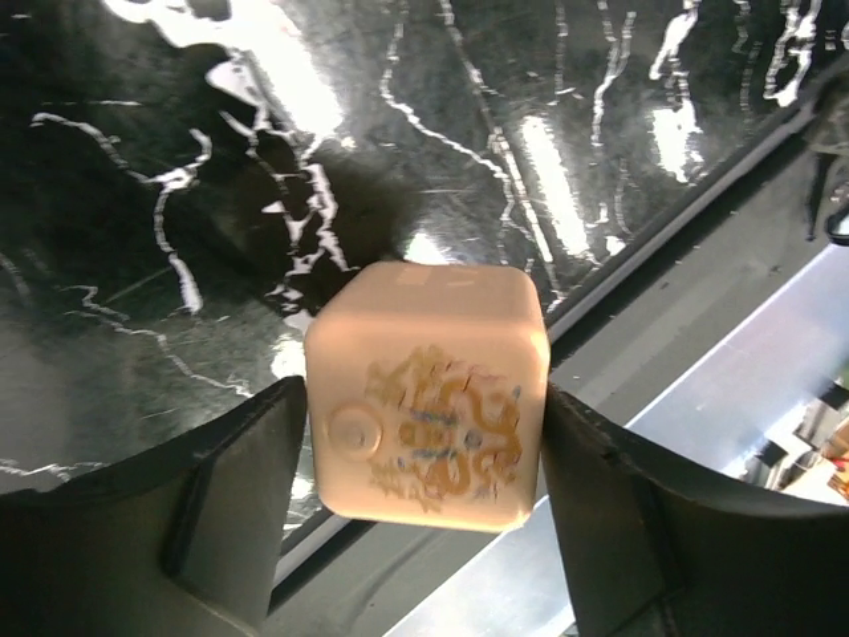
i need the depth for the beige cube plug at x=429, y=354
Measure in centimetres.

The depth is 11.6 centimetres.

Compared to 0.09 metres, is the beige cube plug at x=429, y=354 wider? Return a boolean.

False

